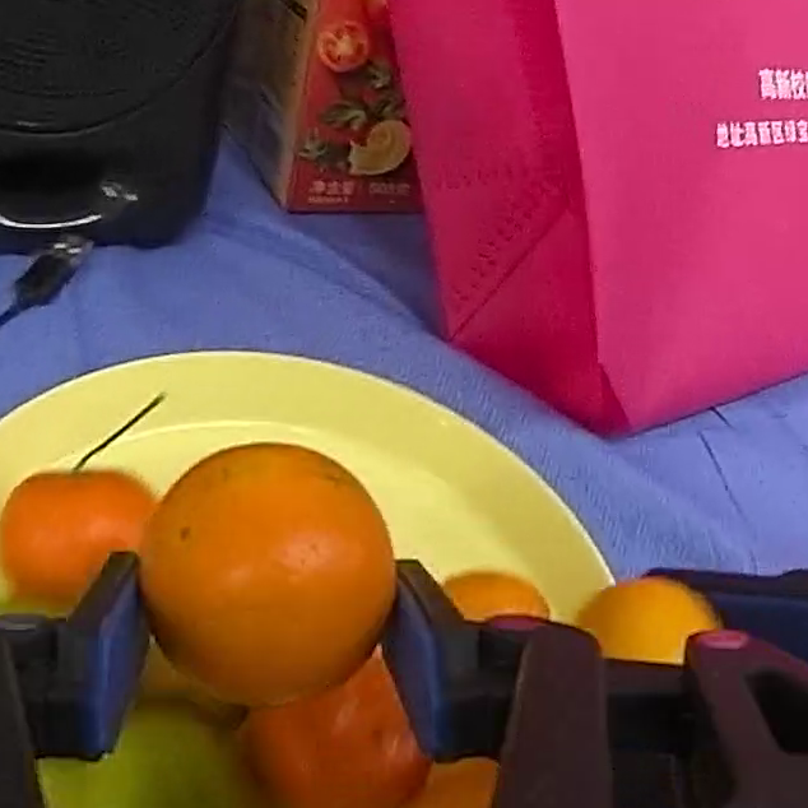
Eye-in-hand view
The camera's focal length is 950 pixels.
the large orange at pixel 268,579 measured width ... 4 cm
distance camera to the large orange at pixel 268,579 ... 13 cm
